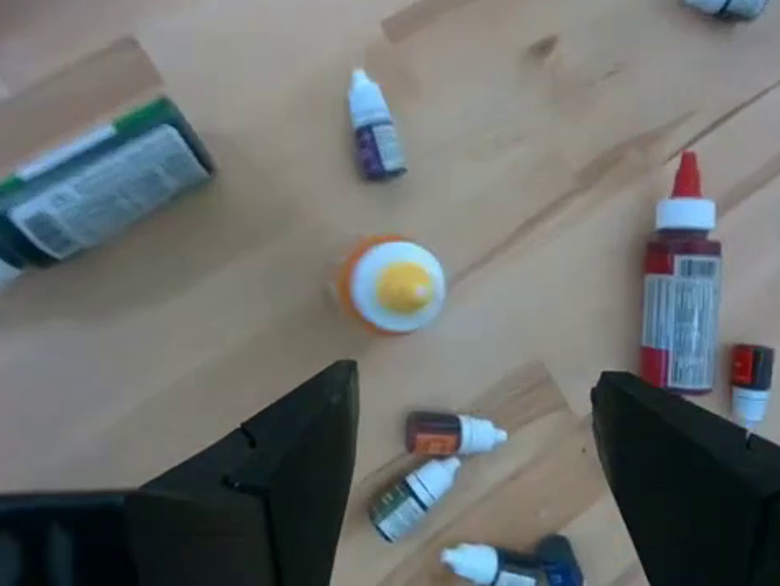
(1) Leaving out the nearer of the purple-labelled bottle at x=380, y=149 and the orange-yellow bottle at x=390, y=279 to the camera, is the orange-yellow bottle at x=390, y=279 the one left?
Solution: no
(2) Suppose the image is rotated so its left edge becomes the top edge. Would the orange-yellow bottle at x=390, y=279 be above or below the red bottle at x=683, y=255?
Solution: above
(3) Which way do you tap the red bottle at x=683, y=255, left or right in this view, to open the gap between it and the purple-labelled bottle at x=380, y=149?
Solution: right
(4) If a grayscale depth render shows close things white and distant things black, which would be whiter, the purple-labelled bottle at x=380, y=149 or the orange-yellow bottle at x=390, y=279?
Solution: the orange-yellow bottle
